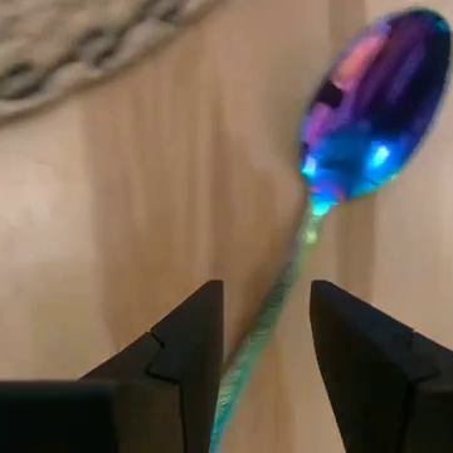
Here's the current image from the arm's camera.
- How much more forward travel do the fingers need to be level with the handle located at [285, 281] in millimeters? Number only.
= 41
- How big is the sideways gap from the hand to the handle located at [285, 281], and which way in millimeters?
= 9 to the right
